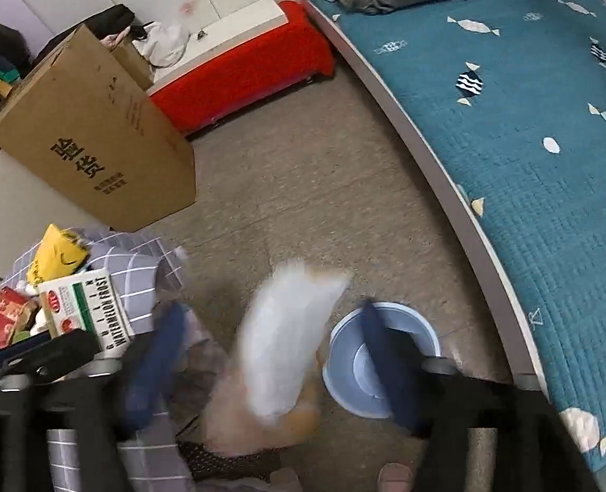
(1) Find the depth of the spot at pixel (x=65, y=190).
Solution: Depth: 103.4 cm.
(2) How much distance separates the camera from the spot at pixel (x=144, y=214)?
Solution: Looks like 128.8 cm.
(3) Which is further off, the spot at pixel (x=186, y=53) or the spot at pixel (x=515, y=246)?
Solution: It would be the spot at pixel (x=186, y=53).
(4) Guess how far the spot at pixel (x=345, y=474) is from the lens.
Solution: Its depth is about 74.7 cm.
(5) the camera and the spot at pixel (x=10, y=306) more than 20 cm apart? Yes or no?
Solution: Yes
